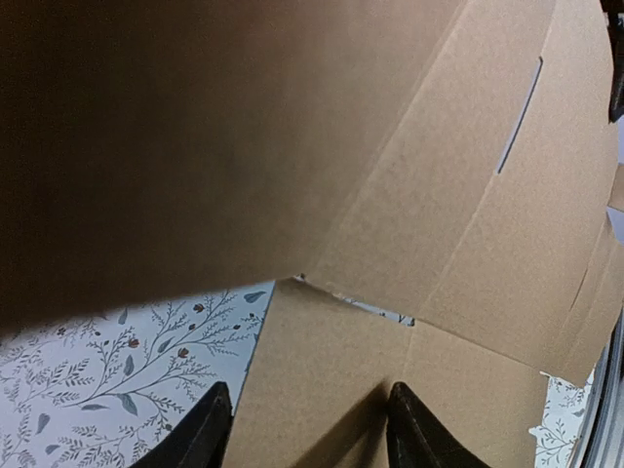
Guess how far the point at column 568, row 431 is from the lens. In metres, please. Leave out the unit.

0.291

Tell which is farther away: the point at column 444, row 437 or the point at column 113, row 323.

point at column 113, row 323

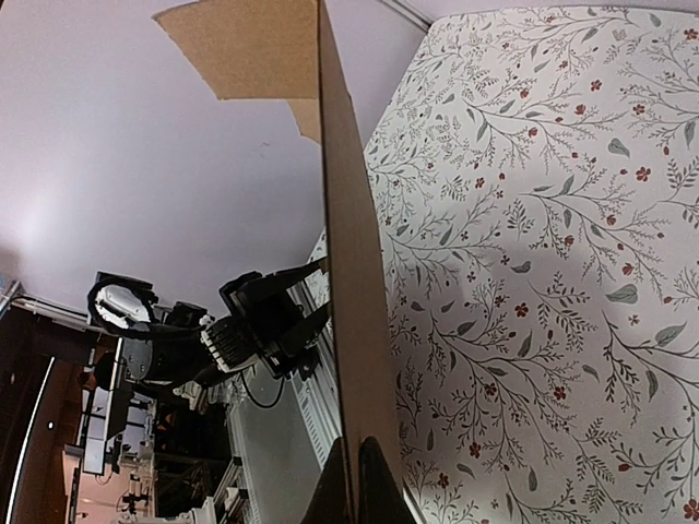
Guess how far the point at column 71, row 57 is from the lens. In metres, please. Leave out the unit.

0.542

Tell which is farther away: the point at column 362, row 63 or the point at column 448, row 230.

point at column 362, row 63

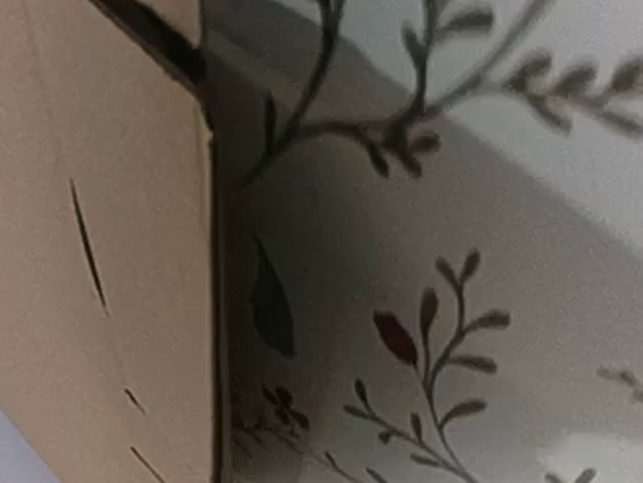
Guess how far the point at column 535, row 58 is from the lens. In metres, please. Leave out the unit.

0.072

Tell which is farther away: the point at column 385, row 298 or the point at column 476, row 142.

point at column 385, row 298

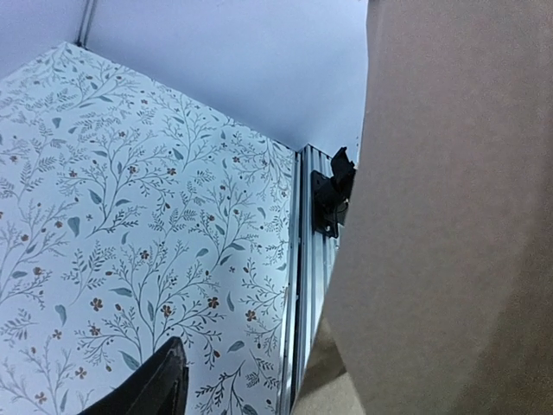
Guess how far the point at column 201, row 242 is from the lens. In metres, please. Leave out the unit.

0.466

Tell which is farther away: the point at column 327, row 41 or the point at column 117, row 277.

point at column 327, row 41

